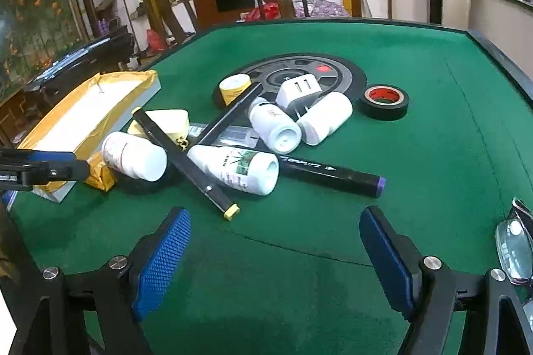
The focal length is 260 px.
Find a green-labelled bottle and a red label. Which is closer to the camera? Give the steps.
Green-labelled bottle: at (237, 167), depth: about 21.1 cm
Red label: at (322, 68), depth: about 40.3 cm
Comparison: 21.1 < 40.3
Closer: green-labelled bottle
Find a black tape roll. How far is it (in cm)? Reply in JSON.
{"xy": [386, 102], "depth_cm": 28.7}
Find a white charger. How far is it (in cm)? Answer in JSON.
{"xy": [300, 90], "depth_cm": 27.7}
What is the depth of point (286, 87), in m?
0.28
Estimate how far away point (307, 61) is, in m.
0.44
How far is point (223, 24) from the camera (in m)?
0.84
